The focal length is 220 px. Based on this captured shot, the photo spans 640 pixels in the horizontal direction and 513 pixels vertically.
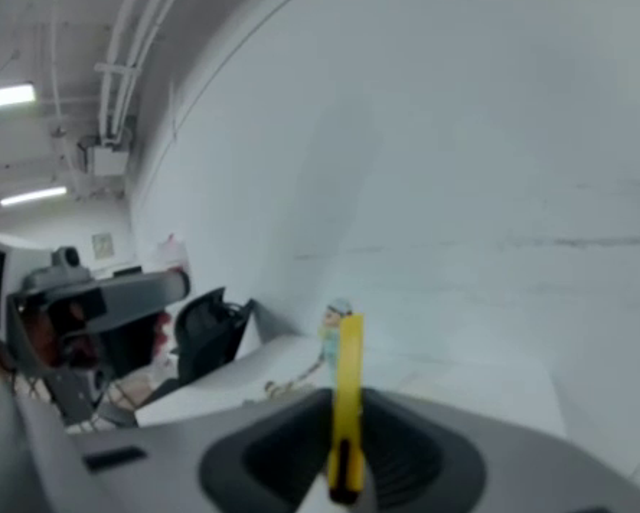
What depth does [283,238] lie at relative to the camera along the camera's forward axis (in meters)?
0.78

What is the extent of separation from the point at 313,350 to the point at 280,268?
32.5 centimetres

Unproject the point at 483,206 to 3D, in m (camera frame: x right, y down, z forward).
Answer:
(0.330, -0.111, 0.371)

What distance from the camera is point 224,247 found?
1080 millimetres

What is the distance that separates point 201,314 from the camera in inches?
26.84

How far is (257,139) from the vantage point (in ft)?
2.58

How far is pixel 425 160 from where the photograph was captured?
435mm

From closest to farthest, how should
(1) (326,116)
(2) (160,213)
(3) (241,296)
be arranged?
(1) (326,116) → (3) (241,296) → (2) (160,213)

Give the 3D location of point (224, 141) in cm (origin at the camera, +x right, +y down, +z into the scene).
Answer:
(-45.4, -54.1, 94.8)

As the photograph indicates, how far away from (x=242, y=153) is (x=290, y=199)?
0.35 m

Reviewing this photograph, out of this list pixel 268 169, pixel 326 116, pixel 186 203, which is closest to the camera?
pixel 326 116

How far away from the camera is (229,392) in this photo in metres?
0.49

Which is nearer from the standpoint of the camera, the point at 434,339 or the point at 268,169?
the point at 434,339

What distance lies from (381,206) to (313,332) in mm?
497

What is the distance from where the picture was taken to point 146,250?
9.573ft

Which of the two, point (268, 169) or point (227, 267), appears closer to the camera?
point (268, 169)

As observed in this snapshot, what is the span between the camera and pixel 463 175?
0.39m

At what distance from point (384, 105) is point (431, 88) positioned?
0.12 metres

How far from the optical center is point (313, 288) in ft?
2.36

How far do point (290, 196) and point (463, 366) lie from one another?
2.332 ft

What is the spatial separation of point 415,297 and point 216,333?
591 mm

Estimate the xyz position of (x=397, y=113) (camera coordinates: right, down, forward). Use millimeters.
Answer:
(174, -347, 455)
